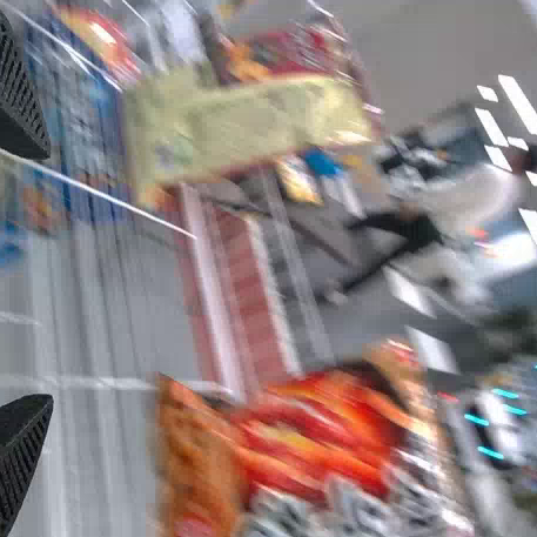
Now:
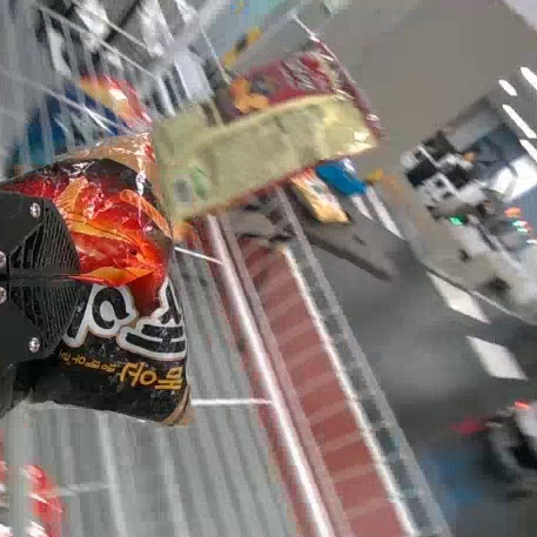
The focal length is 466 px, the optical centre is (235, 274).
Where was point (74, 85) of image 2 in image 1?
[53, 12]
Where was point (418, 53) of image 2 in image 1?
[414, 43]
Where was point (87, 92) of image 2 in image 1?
[67, 23]
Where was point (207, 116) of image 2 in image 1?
[199, 78]
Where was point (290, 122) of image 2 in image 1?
[288, 100]
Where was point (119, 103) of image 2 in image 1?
[103, 45]
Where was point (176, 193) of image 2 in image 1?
[155, 155]
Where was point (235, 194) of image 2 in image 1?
[218, 165]
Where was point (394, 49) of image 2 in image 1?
[391, 35]
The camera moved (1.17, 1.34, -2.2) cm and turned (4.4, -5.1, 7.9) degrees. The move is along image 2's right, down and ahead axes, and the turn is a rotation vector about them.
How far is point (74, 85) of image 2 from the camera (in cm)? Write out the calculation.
Match in image 1: (53, 12)
Lens distortion: small
With the camera's turn undone = (53, 12) rotated by (-4.4, 5.1, -7.9) degrees = (76, 87)
Shift in x = 76 − 74 = 2 px, too small to triangulate
Depth by eye ≈ 58.2 cm
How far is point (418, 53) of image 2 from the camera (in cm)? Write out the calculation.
Match in image 1: (414, 43)
Lens distortion: small
With the camera's turn undone = (414, 43) rotated by (-4.4, 5.1, -7.9) degrees = (424, 54)
Shift in x = 424 − 418 = 6 px, too small to triangulate
Depth by eye ≈ 193.8 cm
